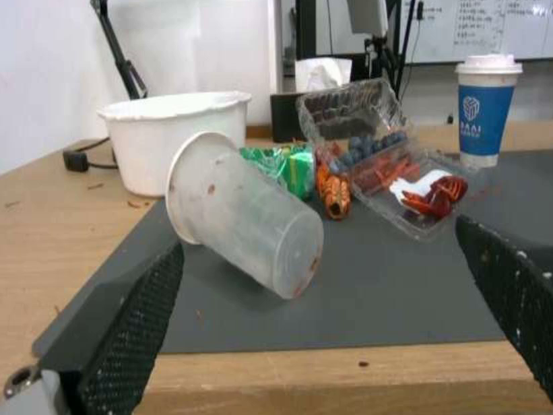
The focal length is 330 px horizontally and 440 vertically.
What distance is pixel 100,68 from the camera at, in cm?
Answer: roughly 80.2 cm
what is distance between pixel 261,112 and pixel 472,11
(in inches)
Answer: roughly 88.9 in
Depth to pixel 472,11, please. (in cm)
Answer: roughly 227.6 cm
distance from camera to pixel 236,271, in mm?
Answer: roughly 306 mm
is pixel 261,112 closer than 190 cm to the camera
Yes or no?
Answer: yes
